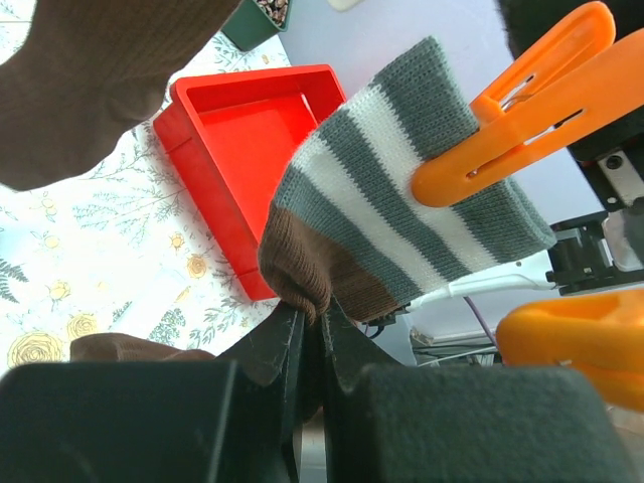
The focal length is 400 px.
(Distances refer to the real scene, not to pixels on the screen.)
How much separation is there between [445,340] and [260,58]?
0.698 meters

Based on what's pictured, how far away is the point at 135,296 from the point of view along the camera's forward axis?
15.79 inches

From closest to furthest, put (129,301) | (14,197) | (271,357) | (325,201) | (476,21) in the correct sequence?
(271,357) → (325,201) → (14,197) → (129,301) → (476,21)

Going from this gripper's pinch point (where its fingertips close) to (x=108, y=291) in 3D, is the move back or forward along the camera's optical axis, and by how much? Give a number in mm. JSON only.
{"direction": "forward", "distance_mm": 230}

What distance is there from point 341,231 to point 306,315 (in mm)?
27

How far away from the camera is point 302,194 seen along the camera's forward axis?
106 mm

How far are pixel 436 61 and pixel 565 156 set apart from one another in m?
0.715

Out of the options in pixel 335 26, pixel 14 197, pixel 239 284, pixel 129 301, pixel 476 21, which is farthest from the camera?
pixel 335 26

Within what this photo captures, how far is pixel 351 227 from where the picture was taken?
12.0cm

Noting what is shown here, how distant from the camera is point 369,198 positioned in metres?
0.112

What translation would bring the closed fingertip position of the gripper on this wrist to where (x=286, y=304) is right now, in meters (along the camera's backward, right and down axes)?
(0.030, -0.007, 0.000)

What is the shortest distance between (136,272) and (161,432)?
0.416 meters

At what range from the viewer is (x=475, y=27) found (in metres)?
0.665

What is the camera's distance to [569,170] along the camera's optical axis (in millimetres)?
673

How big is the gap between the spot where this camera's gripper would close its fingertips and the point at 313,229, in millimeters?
41

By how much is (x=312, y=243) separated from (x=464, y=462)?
0.090 metres

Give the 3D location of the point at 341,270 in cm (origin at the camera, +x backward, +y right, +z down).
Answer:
(-13.2, 0.9, 0.8)

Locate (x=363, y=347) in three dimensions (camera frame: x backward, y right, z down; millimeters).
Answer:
(-88, 11, 23)

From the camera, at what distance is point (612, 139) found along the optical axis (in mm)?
159

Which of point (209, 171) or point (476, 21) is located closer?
point (209, 171)

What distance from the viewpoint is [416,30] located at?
707 millimetres

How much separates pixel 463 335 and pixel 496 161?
83.9 centimetres

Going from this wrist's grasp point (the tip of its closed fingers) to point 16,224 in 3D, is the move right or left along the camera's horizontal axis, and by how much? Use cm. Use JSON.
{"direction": "left", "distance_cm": 25.3}

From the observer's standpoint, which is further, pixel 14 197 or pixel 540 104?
pixel 14 197

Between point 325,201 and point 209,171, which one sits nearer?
point 325,201

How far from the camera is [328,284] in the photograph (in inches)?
4.75

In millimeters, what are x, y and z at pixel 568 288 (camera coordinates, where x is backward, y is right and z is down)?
(-483, 314, 53)
